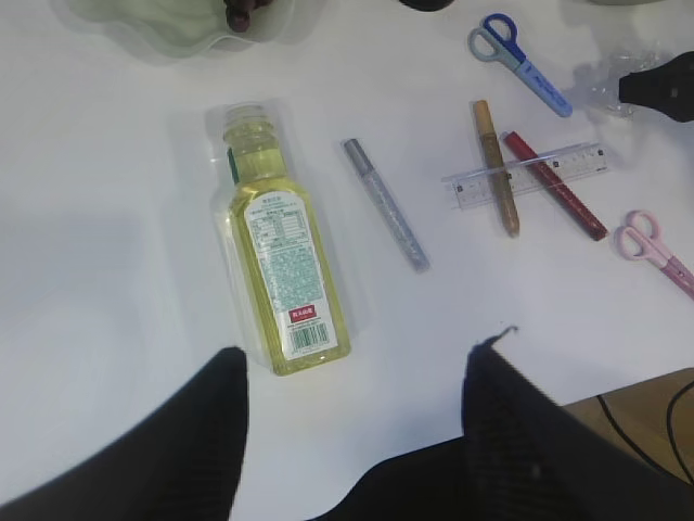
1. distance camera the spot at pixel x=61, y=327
15.5 in
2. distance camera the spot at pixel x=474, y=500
17.1 in
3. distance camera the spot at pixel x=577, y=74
21.0 in
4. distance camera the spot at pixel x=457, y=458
17.2 in
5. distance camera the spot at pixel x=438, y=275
18.2 in
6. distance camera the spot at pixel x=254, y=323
16.6 in
